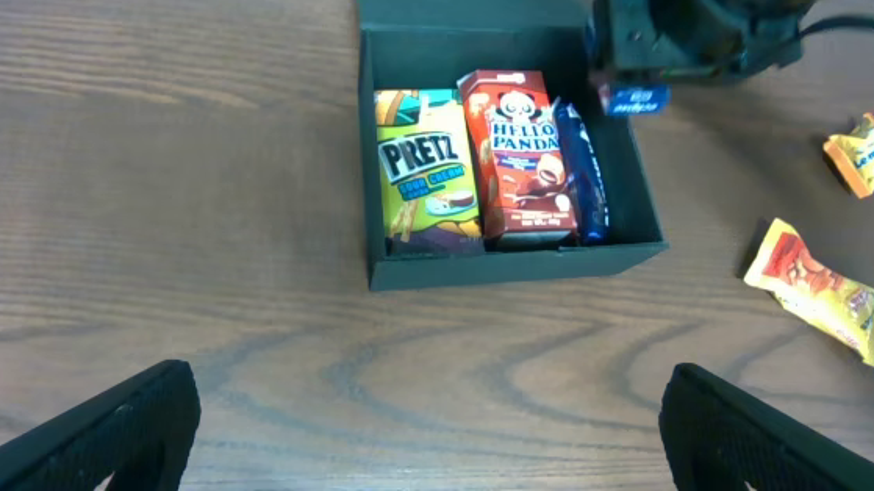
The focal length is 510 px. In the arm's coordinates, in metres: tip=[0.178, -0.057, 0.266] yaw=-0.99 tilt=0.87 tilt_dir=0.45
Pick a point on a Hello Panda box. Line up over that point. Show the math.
Hello Panda box: at (527, 211)
Where the gripper would land: (357, 416)
Gap right in the picture ≈ 0.112 m
Gap up in the picture ≈ 0.140 m
Picture right, in the arm's axes = (cos(yaw), sin(yaw)) = (cos(-0.99), sin(-0.99)) = (0.549, -0.836)
Picture up, in the arm's axes = (-sin(yaw), cos(yaw)) = (0.836, 0.549)
Move = gap right × picture right + gap up × picture up = 0.112 × (0.549, -0.836) + 0.140 × (0.836, 0.549) = (0.179, -0.017) m
Target = tip + move = (0.178, -0.057) + (0.179, -0.017) = (0.357, -0.074) m
Length of the move = √(0.179² + (-0.017)²) = 0.180 m
Lined up before the move (within 0.02 m)? 0.180 ≥ 0.02, so no
